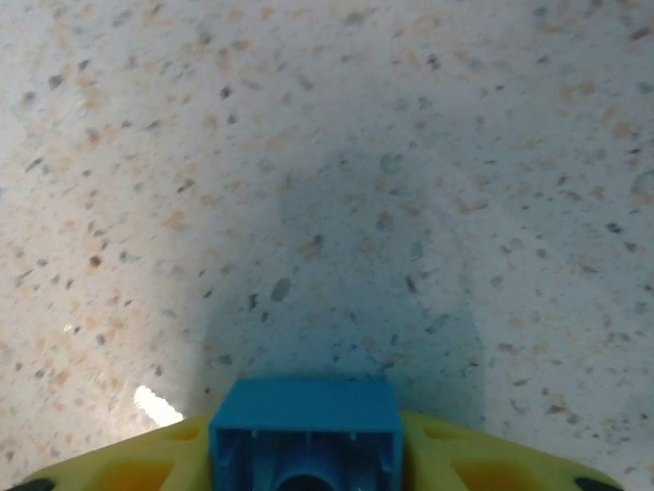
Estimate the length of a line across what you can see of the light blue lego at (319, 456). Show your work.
True span ≈ 3.2 cm
Edge pixels: (210, 456), (402, 456)
Span in the image = 402 - 210 = 192 px
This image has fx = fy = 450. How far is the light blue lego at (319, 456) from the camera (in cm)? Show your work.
Depth = focal length * true span / span in the image = 450 * 3.2 / 192 = 7.5 cm
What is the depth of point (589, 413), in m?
0.090
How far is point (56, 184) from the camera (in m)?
0.095
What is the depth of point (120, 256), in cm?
9.6
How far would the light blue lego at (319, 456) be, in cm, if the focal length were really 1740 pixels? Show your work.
Depth = focal length * true span / span in the image = 1740 * 3.2 / 192 = 29.0 cm
